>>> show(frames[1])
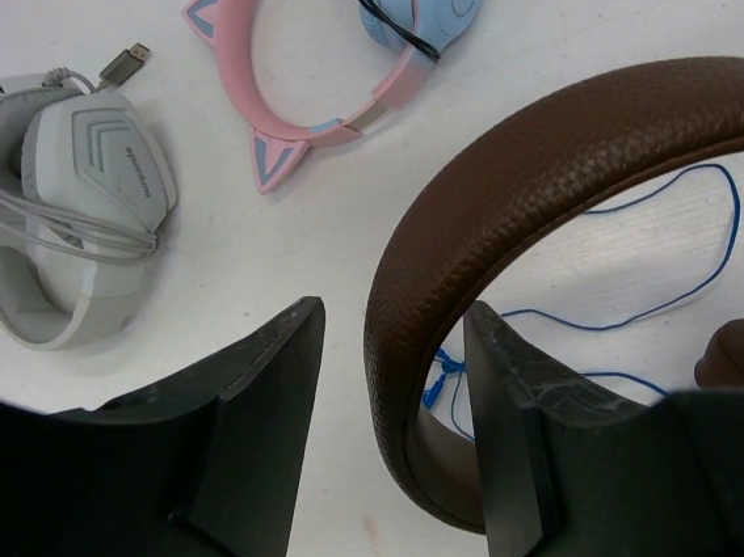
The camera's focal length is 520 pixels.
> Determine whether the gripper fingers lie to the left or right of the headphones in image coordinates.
Right
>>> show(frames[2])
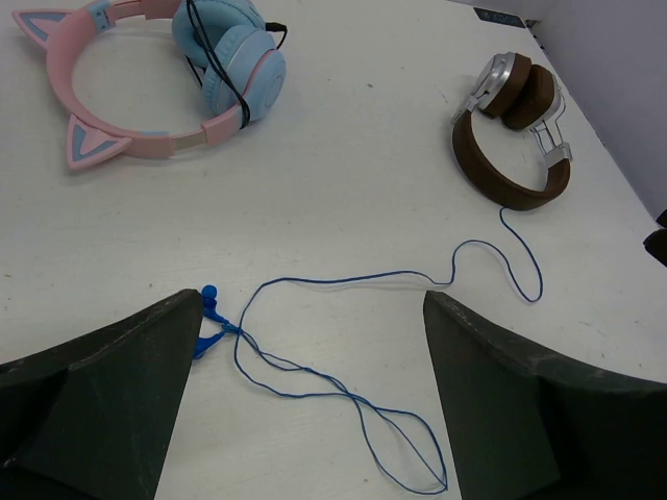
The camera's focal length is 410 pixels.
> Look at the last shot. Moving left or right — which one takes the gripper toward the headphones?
Left
